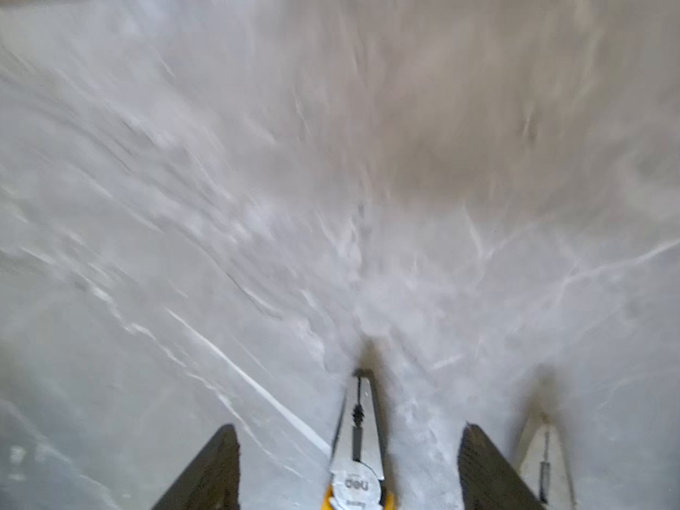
[INFO] jaw alignment to the yellow-handled pliers seen at (356, 472): 0.005m to the right / 0.059m down
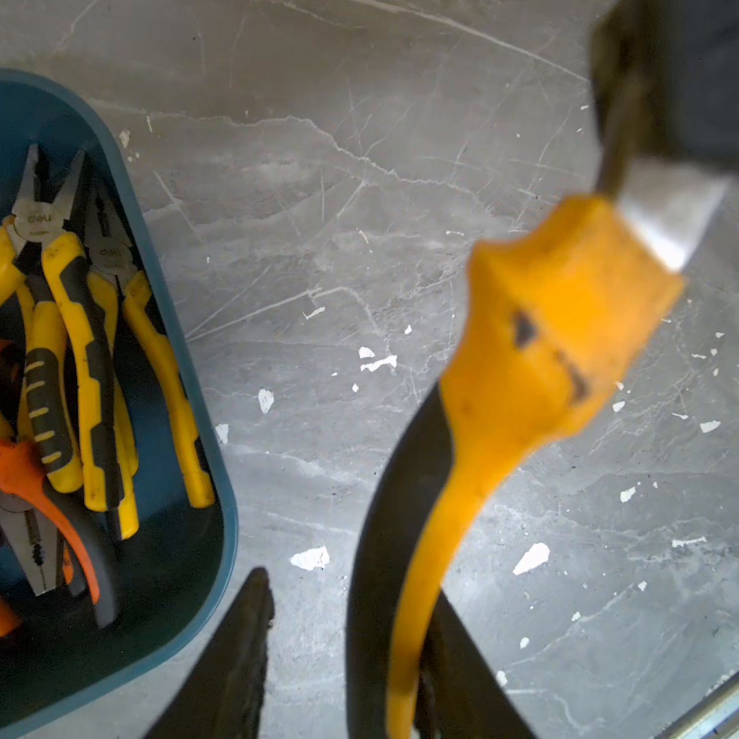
[INFO] jaw alignment to the teal storage box seen at (155, 609): 0.084m to the left / 0.099m down
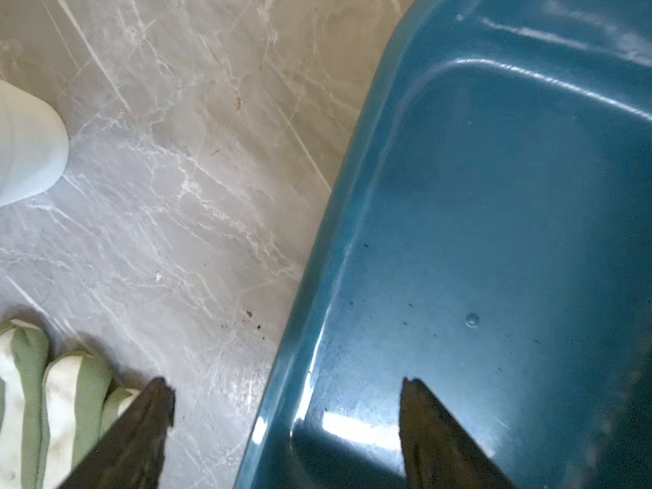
[INFO] jaw alignment to the purple flower pot seen at (9, 137): 0.110m to the left / 0.043m up
